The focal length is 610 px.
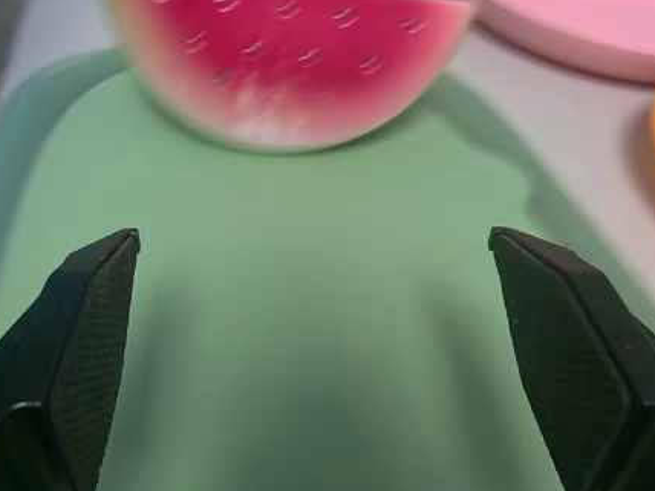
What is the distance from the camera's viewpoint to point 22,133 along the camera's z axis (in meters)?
0.223

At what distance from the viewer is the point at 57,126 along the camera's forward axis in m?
0.230

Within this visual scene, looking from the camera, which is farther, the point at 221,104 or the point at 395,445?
the point at 221,104

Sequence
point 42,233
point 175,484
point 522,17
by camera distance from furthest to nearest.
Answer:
point 522,17 > point 42,233 > point 175,484

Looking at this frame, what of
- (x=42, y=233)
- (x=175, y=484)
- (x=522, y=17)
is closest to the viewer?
(x=175, y=484)

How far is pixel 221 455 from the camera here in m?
0.154

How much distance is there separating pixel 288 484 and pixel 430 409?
0.148 feet

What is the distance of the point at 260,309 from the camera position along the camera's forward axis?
0.187 m

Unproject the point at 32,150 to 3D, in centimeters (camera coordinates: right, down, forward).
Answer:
(-11.3, -3.6, 22.0)

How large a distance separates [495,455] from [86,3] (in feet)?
0.933

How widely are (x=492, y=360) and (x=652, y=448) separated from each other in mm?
103

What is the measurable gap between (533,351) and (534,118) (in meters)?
0.202

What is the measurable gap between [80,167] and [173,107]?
0.042 m

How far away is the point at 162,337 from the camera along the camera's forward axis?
0.176 m

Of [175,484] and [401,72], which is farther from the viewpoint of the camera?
[401,72]

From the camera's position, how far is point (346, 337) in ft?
0.607

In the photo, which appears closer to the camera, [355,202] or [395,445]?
[395,445]

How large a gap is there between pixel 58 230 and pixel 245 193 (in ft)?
0.221

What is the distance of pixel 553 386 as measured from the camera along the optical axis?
0.105 m

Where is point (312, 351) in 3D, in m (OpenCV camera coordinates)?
(-0.005, 0.031, 0.180)

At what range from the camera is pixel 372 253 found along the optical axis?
21.1 cm

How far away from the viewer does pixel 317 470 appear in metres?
0.155

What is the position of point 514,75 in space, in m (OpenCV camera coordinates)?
(0.097, -0.089, 0.319)
